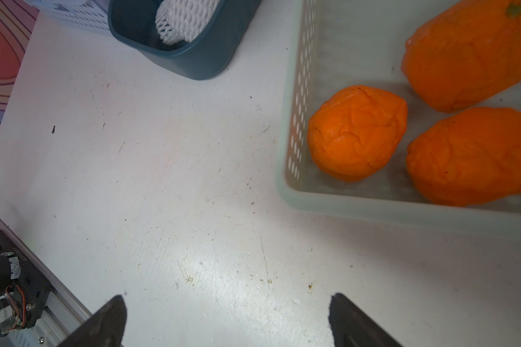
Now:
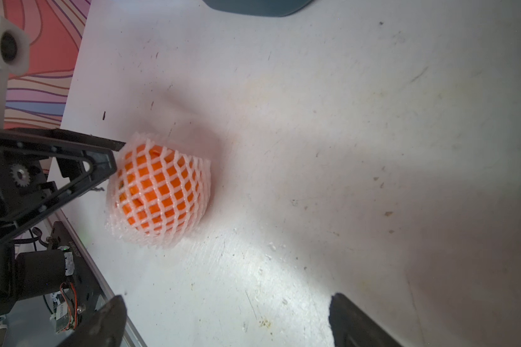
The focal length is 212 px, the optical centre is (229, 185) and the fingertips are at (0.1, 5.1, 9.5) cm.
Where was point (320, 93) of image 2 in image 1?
[221, 132]
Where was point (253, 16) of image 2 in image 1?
[182, 75]
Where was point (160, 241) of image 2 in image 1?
[111, 235]
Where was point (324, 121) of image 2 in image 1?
[223, 149]
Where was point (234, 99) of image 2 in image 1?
[170, 130]
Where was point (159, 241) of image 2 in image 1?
[110, 235]
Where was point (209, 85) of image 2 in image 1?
[152, 117]
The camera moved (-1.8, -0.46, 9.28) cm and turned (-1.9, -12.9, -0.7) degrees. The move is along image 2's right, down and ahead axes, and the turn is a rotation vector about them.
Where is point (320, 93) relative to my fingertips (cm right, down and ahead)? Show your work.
In image 1: (221, 132)
Lens distortion: small
Corrected for the turn = (221, 132) rotated by (1.9, 12.9, 0.7) degrees = (270, 124)
Shift in x = 270 - 320 = -50 px
Pixels from centre = 270 - 229 = 41 px
Depth = (focal length * move right - pixels from centre * move ahead) / shift = (212 * (-1.8) - 41 * 9.28) / (-50) = (-381.6 - 380.48) / (-50) = -762.08 / (-50) = 15.2 cm
Right of the camera ~ 6.6 cm
Down from the camera ~ -6.2 cm
From the fingertips = (right, down, depth) - fingertips = (6.6, -6.2, 15.2) - (0.1, 5.1, 9.5) = (6.5, -11.3, 5.7) cm
Would closing now pinch that exact spot? no
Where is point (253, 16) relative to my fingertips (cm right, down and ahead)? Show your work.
In image 1: (182, 75)
Lens distortion: small
Corrected for the turn = (182, 75) rotated by (1.9, 12.9, 0.7) degrees = (231, 68)
Shift in y = 68 - 16 = 52 px
Pixels from centre = 68 - 185 = -117 px
Depth = (focal length * move down - pixels from centre * move ahead) / shift = (212 * (-0.46) - (-117) * 9.28) / 52 = (-97.52 - (-1085.76)) / 52 = 988.24 / 52 = 19.0 cm
Right of the camera ~ 2.2 cm
Down from the camera ~ -14.2 cm
From the fingertips = (right, down, depth) - fingertips = (2.2, -14.2, 19.0) - (0.1, 5.1, 9.5) = (2.1, -19.3, 9.5) cm
Would closing now pinch that exact spot? no
